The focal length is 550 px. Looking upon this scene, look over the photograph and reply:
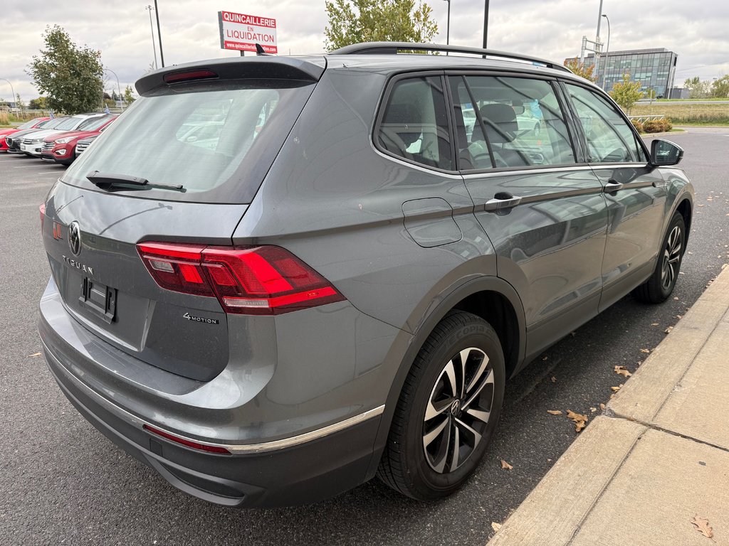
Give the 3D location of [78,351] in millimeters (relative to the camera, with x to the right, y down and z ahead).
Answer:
(-1105, 304, 2129)

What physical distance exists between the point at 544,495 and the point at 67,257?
2200 millimetres

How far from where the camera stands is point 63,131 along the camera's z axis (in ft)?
61.3

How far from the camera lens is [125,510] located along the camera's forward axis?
7.64 feet

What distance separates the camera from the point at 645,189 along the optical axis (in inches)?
147

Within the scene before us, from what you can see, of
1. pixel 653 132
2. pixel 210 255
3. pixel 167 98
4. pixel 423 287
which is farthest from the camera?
pixel 653 132

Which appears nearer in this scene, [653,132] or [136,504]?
[136,504]

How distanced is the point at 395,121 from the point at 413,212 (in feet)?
1.24

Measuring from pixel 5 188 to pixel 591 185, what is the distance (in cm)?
1343

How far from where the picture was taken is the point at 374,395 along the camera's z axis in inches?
72.9

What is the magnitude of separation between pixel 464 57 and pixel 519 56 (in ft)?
1.85

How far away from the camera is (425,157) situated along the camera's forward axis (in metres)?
2.17

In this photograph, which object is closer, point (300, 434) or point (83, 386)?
point (300, 434)

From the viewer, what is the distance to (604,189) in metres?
3.18

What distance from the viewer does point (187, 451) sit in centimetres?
171

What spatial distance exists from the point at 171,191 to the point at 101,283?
482 mm

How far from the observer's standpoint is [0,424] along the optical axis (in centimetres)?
297

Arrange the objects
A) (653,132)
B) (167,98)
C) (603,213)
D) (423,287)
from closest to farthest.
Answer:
(423,287)
(167,98)
(603,213)
(653,132)

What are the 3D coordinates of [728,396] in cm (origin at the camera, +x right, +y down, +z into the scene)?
(202, 69, 306)

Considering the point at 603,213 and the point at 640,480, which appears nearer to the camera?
the point at 640,480

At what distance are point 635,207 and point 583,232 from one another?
0.87 m

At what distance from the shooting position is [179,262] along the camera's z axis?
1657 mm

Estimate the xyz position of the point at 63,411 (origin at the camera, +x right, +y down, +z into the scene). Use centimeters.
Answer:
(-170, 78, 310)
